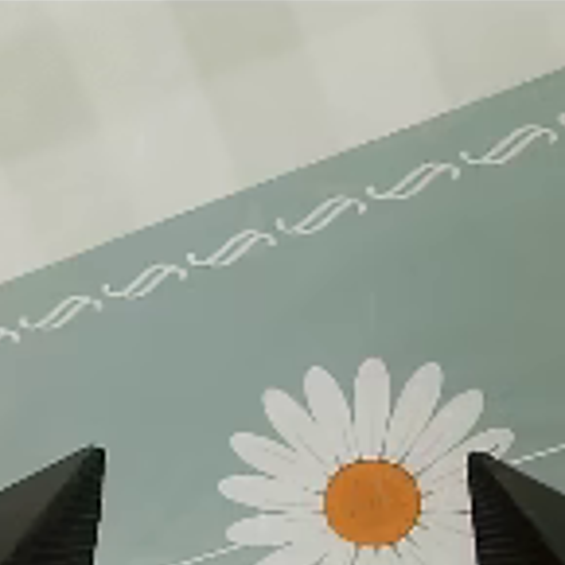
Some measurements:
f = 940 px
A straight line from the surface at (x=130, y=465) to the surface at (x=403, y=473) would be 10.6 cm long.
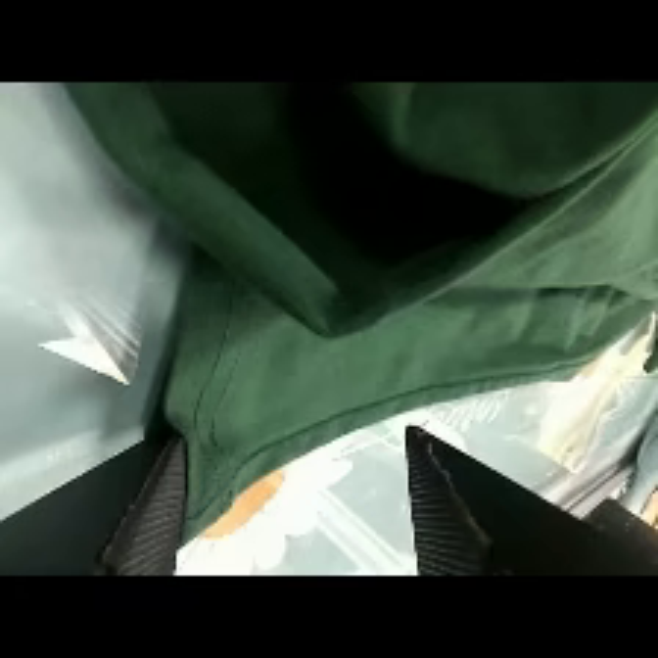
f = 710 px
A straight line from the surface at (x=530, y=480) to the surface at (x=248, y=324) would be 38.2 cm long.
